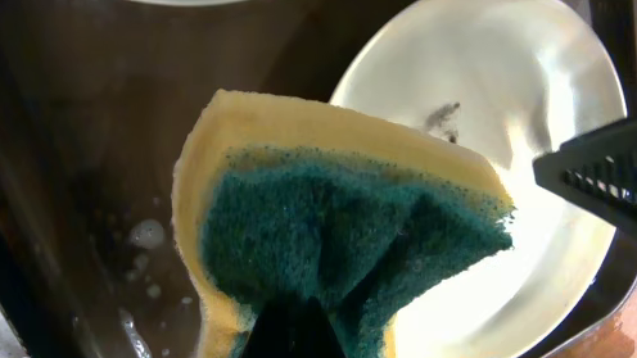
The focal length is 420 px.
**What depth does the camera see the green-and-yellow sponge at (x=333, y=236) at?
Options: 21 mm | 217 mm | 100 mm | 46 mm**
100 mm

**The spot at (x=546, y=223) vs the spot at (x=95, y=175): is the first one farther from the camera?
Options: Yes | No**
Yes

**Identify the one closer to the camera: the spot at (x=414, y=94) or the spot at (x=339, y=293).
Options: the spot at (x=414, y=94) | the spot at (x=339, y=293)**
the spot at (x=339, y=293)

**If I drew a straight line from the green-and-yellow sponge at (x=333, y=236) to the spot at (x=180, y=67), how long would it be?
Options: 51 mm | 103 mm**
103 mm

**Distance, the spot at (x=329, y=42) to the spot at (x=339, y=293)?
Options: 61 mm | 31 mm | 119 mm | 16 mm**
119 mm

